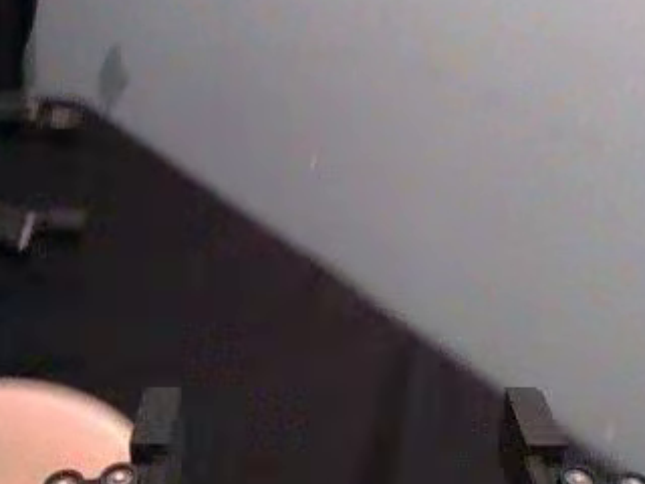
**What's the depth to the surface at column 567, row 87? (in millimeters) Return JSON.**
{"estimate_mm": 455}

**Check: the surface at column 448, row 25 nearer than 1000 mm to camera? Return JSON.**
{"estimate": true}

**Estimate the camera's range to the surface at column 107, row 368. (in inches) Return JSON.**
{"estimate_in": 18.7}

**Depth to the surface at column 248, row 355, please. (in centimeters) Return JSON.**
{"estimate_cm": 50.9}

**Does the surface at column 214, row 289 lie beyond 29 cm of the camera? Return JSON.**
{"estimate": true}

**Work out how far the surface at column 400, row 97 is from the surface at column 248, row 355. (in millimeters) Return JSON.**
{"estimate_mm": 204}

